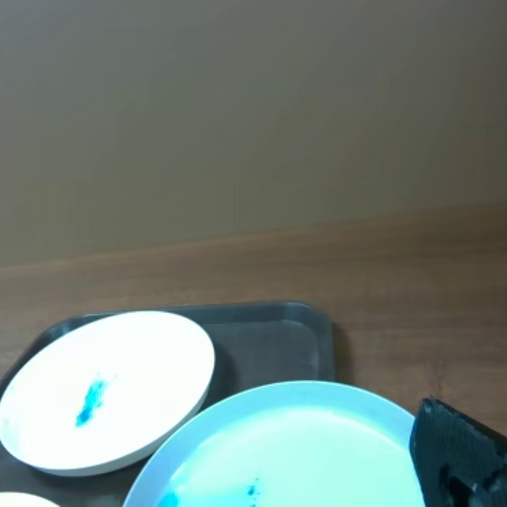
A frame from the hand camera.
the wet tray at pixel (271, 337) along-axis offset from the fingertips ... 27.4 cm
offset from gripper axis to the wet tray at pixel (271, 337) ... 6.9 cm right / 17.2 cm down
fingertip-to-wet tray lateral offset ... 6.9 cm right
